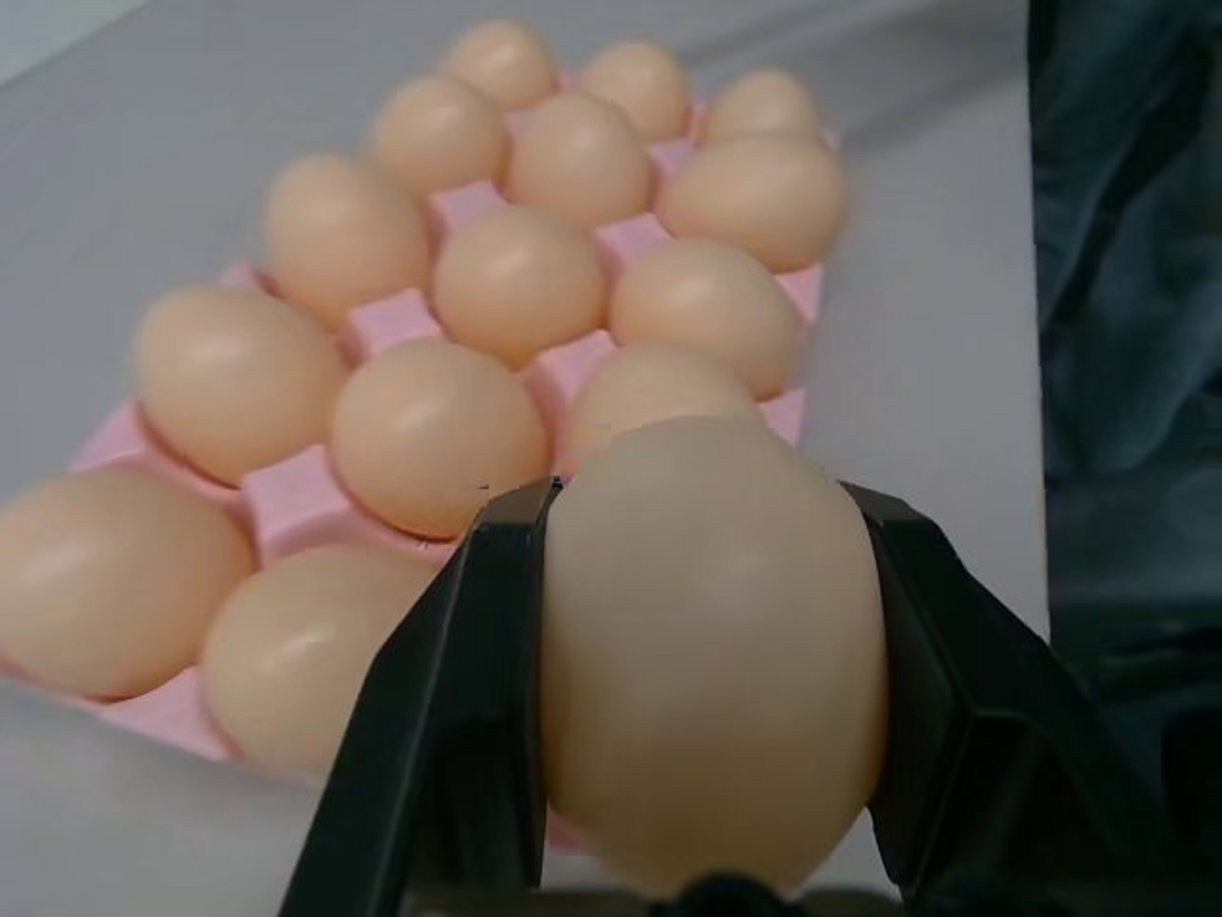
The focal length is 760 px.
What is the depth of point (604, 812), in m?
0.070
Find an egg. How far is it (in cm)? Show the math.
Pixel: (121, 564)
Endpoints: (126, 470), (126, 696)
Size in pixels = 696 - 470 = 226 px
Actual size: about 3.8 cm
Distance from the camera = focal length * actual size / size in pixels = 760 * 3.8 / 226 = 12.8 cm
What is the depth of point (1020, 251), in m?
0.251
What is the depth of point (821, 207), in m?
0.182
